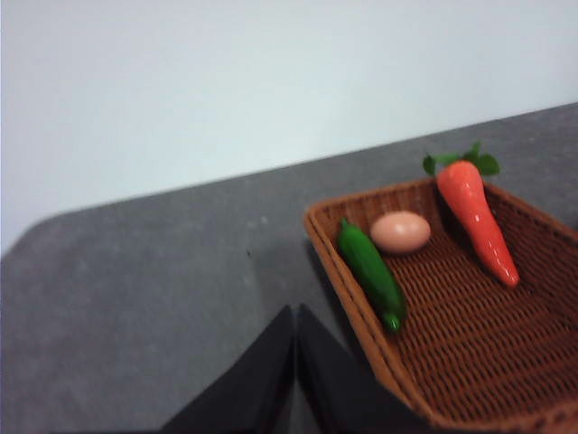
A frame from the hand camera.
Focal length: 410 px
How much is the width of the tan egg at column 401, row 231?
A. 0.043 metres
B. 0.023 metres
A
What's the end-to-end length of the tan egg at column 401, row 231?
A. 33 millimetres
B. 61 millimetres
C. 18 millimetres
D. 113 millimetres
B
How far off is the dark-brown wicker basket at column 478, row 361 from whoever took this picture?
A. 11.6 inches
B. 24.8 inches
A
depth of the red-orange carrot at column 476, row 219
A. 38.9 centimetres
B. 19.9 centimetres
A
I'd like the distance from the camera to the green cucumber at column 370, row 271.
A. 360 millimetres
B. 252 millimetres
A
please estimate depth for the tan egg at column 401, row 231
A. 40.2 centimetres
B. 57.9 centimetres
A
